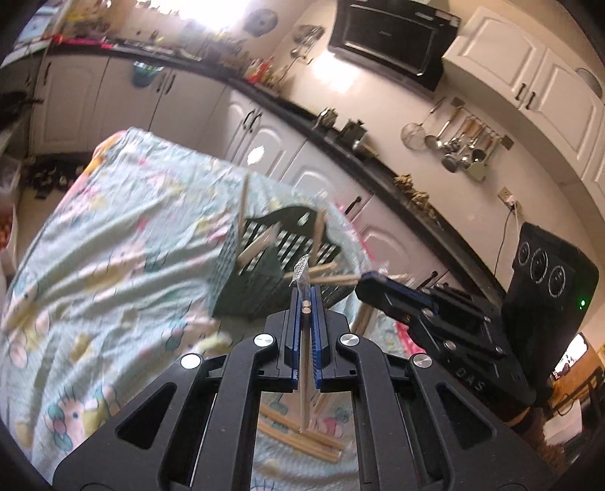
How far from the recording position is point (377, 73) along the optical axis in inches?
47.57

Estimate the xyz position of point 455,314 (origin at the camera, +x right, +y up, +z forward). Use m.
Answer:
(0.114, -0.055, 0.141)

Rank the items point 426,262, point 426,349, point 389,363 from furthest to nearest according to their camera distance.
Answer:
point 426,262
point 426,349
point 389,363

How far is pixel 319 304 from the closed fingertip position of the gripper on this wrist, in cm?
3.1

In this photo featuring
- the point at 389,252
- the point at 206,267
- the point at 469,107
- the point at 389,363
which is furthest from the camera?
the point at 469,107

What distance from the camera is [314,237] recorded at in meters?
0.296

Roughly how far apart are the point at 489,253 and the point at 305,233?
48.66 inches

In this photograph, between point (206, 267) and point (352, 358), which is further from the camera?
point (206, 267)

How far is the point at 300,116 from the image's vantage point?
111.1 centimetres

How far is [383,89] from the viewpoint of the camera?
3.961 feet

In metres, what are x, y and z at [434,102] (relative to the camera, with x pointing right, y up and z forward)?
(0.784, 0.824, 1.040)

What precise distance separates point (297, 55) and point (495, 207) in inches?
73.41

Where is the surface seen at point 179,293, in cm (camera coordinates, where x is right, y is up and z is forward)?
(-16.4, -7.1, 27.8)

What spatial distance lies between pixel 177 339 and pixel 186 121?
150.4 centimetres

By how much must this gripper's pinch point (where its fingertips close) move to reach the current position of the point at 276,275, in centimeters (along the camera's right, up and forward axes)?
(-2.8, -0.4, 13.0)

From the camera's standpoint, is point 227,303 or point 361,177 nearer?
point 227,303

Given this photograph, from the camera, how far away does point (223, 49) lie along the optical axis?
1.309 metres

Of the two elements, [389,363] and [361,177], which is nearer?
[389,363]

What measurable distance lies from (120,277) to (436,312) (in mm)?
341

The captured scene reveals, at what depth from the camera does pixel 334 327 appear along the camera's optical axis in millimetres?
89

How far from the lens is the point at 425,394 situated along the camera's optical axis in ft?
0.160

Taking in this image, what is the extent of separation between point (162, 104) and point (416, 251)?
153.6cm

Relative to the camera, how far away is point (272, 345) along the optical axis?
7.6 cm

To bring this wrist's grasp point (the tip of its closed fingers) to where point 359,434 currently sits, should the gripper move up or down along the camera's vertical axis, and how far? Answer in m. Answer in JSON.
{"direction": "down", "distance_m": 0.018}

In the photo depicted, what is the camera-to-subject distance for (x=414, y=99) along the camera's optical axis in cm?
110.7

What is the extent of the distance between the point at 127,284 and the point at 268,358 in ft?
0.864

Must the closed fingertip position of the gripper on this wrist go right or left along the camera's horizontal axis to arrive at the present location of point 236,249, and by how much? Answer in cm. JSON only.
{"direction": "left", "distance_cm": 7.0}
